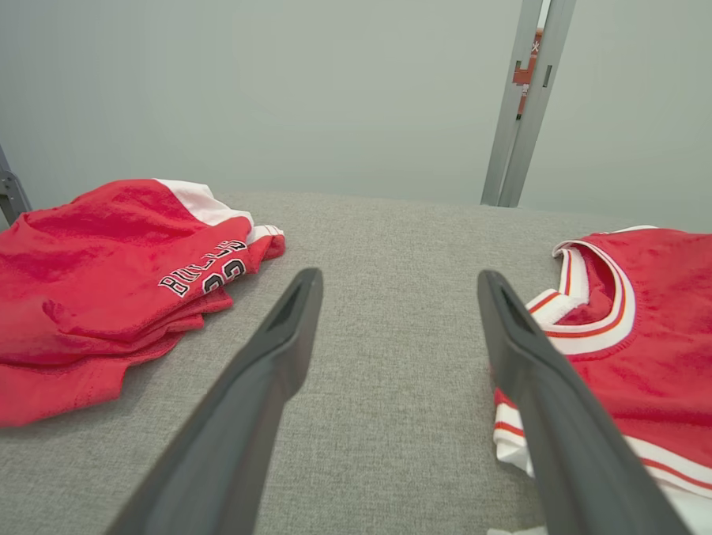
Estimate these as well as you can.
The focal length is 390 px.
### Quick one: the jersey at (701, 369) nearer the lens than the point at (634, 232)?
Yes

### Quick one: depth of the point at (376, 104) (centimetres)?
66.9 centimetres

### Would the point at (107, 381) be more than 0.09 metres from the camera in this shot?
Yes

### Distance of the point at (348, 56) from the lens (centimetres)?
63.2 centimetres

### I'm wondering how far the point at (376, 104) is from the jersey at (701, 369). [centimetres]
59.7 centimetres

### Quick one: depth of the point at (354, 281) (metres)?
0.302 metres

